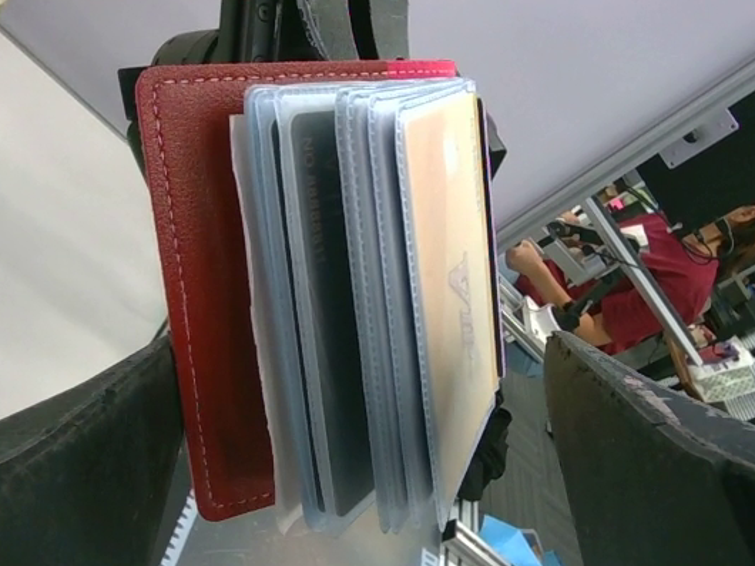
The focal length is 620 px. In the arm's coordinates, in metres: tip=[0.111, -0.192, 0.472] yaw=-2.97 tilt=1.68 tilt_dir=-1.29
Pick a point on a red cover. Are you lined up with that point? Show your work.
Red cover: at (188, 94)
Going straight down, the gripper lands: below the image
Offset right in the image ≈ -0.064 m
Offset up in the image ≈ 0.012 m
Image right, in the arm's axes = (cos(yaw), sin(yaw)) = (cos(-2.97), sin(-2.97)) = (-0.985, -0.171)
Image up, in the arm's axes = (-sin(yaw), cos(yaw)) = (0.171, -0.985)
Move = offset right · image right + offset up · image up = -0.064 · (-0.985, -0.171) + 0.012 · (0.171, -0.985) = (0.065, -0.001) m
Target = tip + move = (0.111, -0.192) + (0.065, -0.001) = (0.176, -0.193) m
Length of the move = √(0.065² + (-0.001)²) = 0.065 m
Lined up (within 0.02 m)? 0.065 ≥ 0.02, so no
